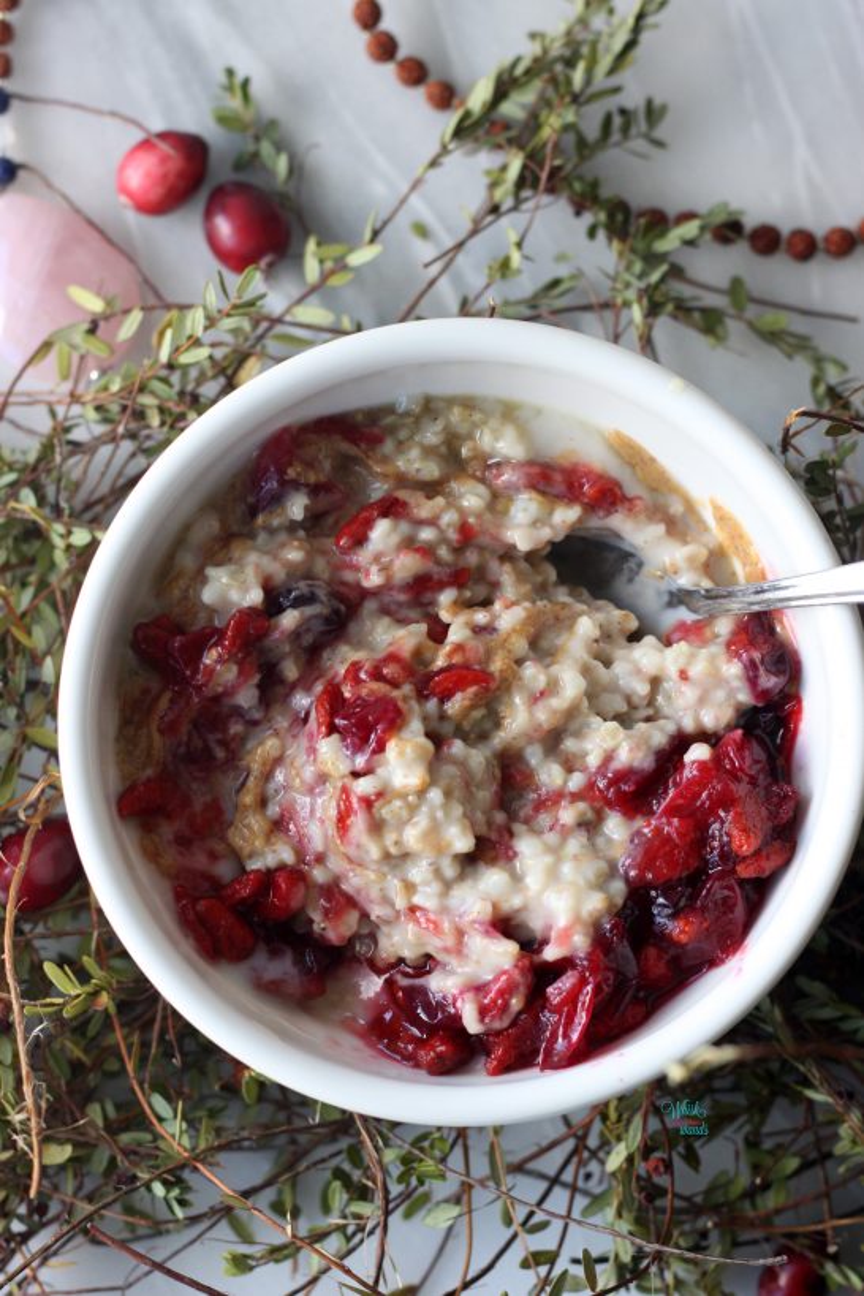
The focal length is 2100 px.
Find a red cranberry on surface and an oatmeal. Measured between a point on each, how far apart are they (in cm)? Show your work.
Red cranberry on surface: pixel (246, 225), depth: about 40.9 cm
Oatmeal: pixel (451, 741), depth: about 34.1 cm
Difference across the image: about 10.5 cm
Depth difference = 40.9 - 34.1 = 6.8 cm
Straight-line distance = sqrt(difference across the image^2 + depth difference^2) = sqrt(10.5^2 + 6.8^2) = 12.5 cm
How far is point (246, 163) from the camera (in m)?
0.42
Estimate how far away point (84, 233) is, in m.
0.42
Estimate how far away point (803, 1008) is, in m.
0.38
